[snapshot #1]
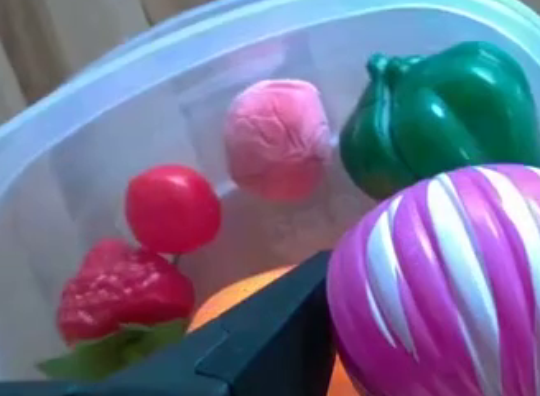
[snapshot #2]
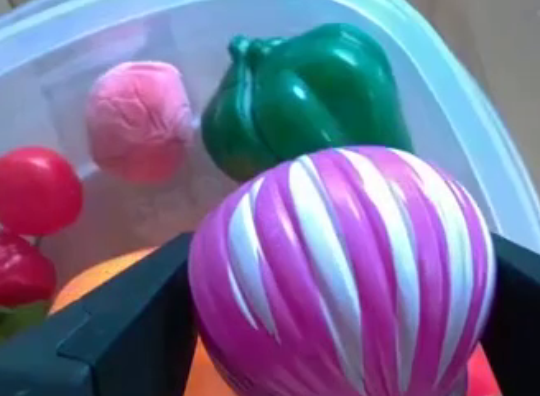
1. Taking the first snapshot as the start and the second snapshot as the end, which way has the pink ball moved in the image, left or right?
left
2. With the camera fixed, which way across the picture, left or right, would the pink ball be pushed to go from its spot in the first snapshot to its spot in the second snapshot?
left
